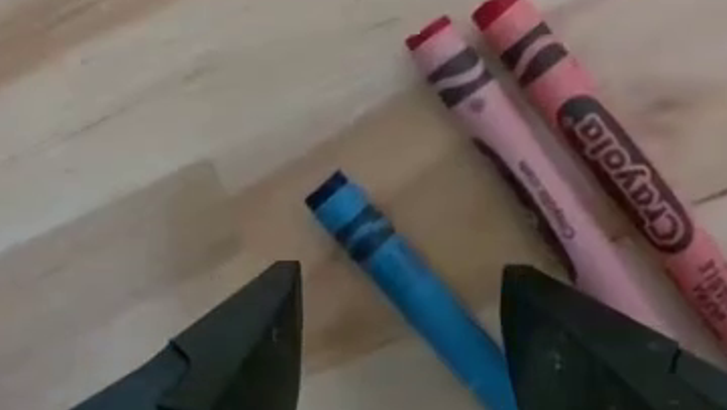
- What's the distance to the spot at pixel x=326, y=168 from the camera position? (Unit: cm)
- about 11.2 cm
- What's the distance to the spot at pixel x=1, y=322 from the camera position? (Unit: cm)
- about 12.3 cm
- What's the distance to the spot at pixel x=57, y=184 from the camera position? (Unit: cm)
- about 11.7 cm
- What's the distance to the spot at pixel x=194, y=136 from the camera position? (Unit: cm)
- about 11.3 cm
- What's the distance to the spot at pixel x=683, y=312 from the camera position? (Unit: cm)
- about 10.9 cm
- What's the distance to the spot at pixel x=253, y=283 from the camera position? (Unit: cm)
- about 9.4 cm
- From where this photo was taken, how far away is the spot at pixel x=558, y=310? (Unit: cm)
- about 8.8 cm
